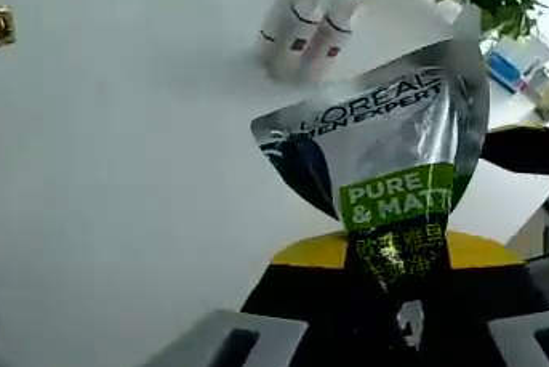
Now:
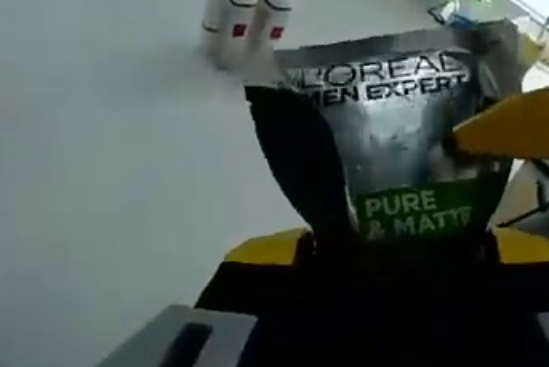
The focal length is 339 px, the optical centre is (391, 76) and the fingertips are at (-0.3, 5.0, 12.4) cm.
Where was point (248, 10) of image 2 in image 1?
[311, 27]
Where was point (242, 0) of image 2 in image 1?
[307, 17]
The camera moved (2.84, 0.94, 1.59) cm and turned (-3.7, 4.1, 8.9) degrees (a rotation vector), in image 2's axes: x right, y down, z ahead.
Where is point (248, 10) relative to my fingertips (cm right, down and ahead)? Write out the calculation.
In image 1: (311, 27)
Lens distortion: too large to triangulate
Estimated depth ≈ 31.5 cm
Right of the camera ≈ -14.4 cm
Down from the camera ≈ -6.6 cm
From the fingertips = (right, down, depth) - fingertips = (-14.4, -6.6, 31.5) - (-0.3, 5.0, 12.4) = (-14.1, -11.6, 19.1) cm
Between the fingers? no
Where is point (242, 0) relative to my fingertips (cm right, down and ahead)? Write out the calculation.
In image 1: (307, 17)
Lens distortion: too large to triangulate
Estimated depth ≈ 30.9 cm
Right of the camera ≈ -14.9 cm
Down from the camera ≈ -7.5 cm
From the fingertips = (right, down, depth) - fingertips = (-14.9, -7.5, 30.9) - (-0.3, 5.0, 12.4) = (-14.6, -12.5, 18.5) cm
Between the fingers? no
